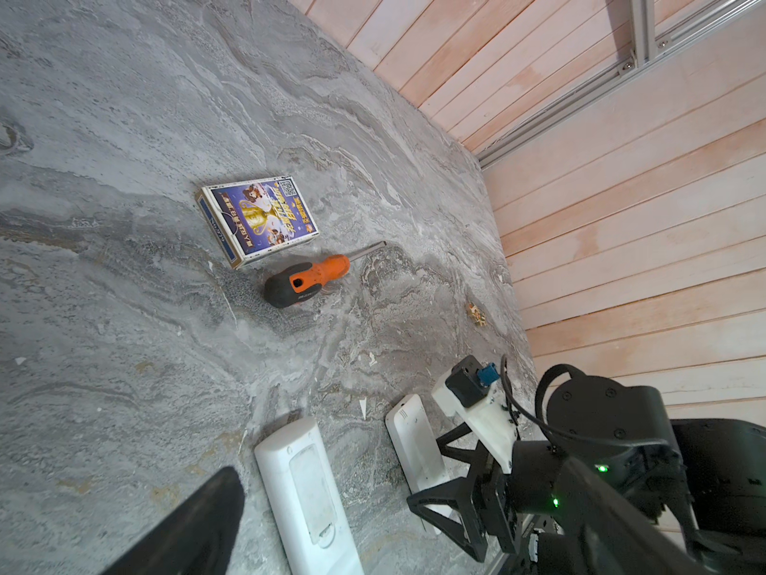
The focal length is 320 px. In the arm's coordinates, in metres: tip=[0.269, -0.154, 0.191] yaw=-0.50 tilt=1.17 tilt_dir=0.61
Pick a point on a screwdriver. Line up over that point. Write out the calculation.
Screwdriver: at (300, 280)
Going straight down, the gripper lands at: (184, 487)
Error right in the picture ≈ 0.038 m
Error up in the picture ≈ 0.143 m
Picture right, in the arm's axes = (cos(yaw), sin(yaw)) = (cos(-0.50), sin(-0.50)) = (0.878, -0.479)
Picture up, in the arm's axes = (-sin(yaw), cos(yaw)) = (0.479, 0.878)
Move = error right × picture right + error up × picture up = 0.038 × (0.878, -0.479) + 0.143 × (0.479, 0.878) = (0.102, 0.107) m
Goal = tip + move = (0.269, -0.154) + (0.102, 0.107) = (0.371, -0.047) m
Distance to move = √(0.102² + 0.107²) = 0.148 m
Already lined up (within 0.02 m)? 0.148 ≥ 0.02, so no
